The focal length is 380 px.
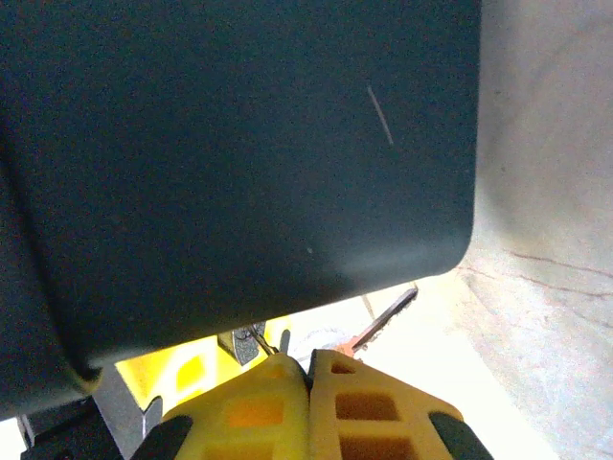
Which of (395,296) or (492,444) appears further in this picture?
(395,296)

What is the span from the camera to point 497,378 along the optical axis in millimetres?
83

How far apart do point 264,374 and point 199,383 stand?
0.054 m

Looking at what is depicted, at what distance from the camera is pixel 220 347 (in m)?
0.124

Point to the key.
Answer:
[389, 316]

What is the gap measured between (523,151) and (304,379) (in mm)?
58

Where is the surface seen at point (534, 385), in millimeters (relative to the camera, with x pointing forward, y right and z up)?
(74, 46, -31)

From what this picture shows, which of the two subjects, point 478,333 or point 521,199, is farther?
point 478,333

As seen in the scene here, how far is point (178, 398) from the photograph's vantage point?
4.59 inches

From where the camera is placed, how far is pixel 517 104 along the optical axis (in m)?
0.061

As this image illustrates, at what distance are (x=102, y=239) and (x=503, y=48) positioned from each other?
0.219 ft

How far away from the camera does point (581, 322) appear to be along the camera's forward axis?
61mm

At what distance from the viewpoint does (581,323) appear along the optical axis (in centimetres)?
6.1

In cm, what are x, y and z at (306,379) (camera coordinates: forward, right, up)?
(7.6, 0.1, -3.0)

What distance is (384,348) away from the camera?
13.6 centimetres

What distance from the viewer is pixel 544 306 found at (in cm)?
6.7

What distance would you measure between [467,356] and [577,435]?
26 mm

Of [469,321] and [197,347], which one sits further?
[197,347]
